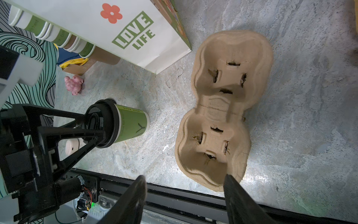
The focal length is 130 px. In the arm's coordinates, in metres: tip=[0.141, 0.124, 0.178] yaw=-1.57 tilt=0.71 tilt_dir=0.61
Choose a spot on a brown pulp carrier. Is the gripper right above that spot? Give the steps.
Brown pulp carrier: at (228, 77)
Going straight down, the gripper lands at: (217, 149)
Offset right in the image ≈ 0.021 m
Offset up in the image ≈ 0.115 m
Image right, in the arm's axes = (cos(yaw), sin(yaw)) = (cos(-1.57), sin(-1.57)) = (0.001, -1.000)
Image up, in the arm's axes = (-sin(yaw), cos(yaw)) = (1.000, 0.001)
Move = offset right · image right + offset up · image up = 0.021 · (0.001, -1.000) + 0.115 · (1.000, 0.001) = (0.115, -0.021) m
Target = tip + move = (0.141, 0.124) + (0.115, -0.021) = (0.256, 0.103) m
Length of the move = √(0.115² + (-0.021)²) = 0.117 m
Lined up (within 0.02 m)? 0.117 ≥ 0.02, so no
